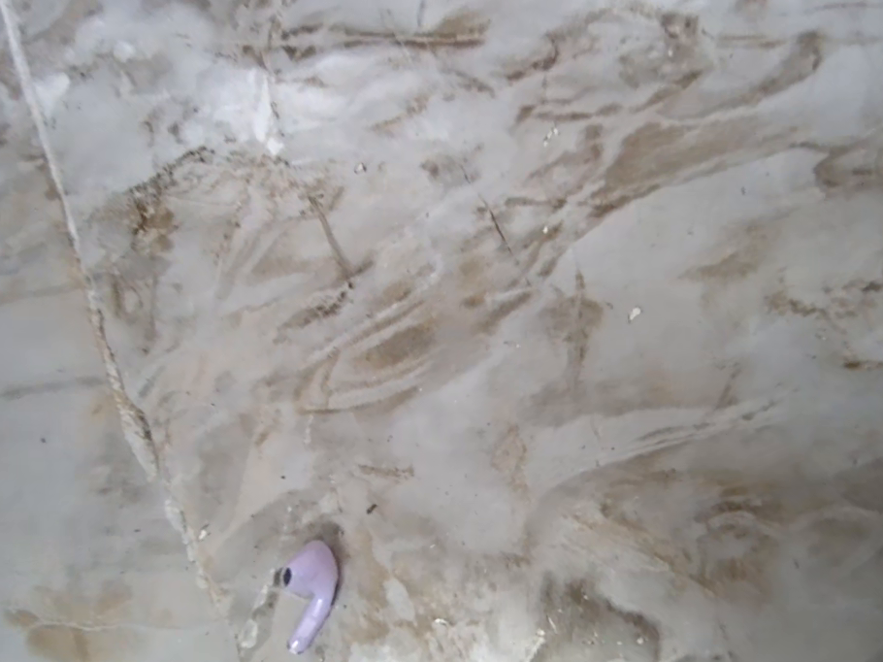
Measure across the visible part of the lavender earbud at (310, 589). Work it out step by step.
Actual span ≈ 2.8 cm
Opposite edges: (305, 544), (316, 635)
Span in pixels = √((316 − 305)² + (635 − 544)²) = 92 px
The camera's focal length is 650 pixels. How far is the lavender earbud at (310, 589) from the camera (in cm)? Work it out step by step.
Depth = focal length × actual span ÷ span in pixels = 650 × 2.8 ÷ 92 = 19.8 cm
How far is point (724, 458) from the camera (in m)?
0.17
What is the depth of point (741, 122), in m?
0.18
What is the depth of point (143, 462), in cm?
23.2
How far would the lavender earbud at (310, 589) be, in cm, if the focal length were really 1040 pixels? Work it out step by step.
Depth = focal length × actual span ÷ span in pixels = 1040 × 2.8 ÷ 92 = 31.7 cm
